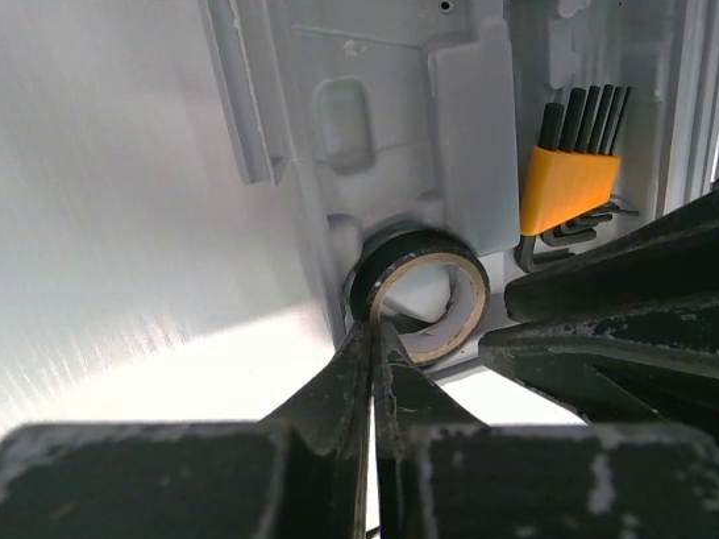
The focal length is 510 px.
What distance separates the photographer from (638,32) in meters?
0.156

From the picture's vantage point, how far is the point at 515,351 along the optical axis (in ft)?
0.415

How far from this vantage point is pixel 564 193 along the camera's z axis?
164 mm

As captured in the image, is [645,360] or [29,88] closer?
[645,360]

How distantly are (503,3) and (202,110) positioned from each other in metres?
0.085

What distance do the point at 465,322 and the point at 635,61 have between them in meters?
0.099

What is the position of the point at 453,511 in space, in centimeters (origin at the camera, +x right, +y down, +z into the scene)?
(0.6, 1.5, 3.1)

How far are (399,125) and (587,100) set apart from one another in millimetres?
62

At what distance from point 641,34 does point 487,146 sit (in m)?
0.063

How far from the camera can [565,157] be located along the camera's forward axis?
157 mm

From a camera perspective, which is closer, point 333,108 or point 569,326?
point 569,326

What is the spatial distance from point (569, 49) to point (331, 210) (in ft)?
0.279

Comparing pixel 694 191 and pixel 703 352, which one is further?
pixel 694 191

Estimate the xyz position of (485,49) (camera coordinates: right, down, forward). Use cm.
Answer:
(3.4, -5.9, 13.6)

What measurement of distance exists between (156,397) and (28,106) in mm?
87

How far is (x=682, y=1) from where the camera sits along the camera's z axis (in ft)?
0.471

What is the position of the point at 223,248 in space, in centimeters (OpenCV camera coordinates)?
(-3.9, -0.6, 14.9)

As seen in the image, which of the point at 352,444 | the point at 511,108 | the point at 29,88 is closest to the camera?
the point at 352,444

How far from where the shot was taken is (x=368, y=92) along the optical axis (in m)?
0.135

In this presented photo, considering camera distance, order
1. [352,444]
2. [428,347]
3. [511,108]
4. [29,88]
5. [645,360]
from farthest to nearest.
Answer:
1. [428,347]
2. [511,108]
3. [29,88]
4. [645,360]
5. [352,444]

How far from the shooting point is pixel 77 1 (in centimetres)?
11.8

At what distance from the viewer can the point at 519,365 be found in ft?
0.427

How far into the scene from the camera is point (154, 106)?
0.426ft
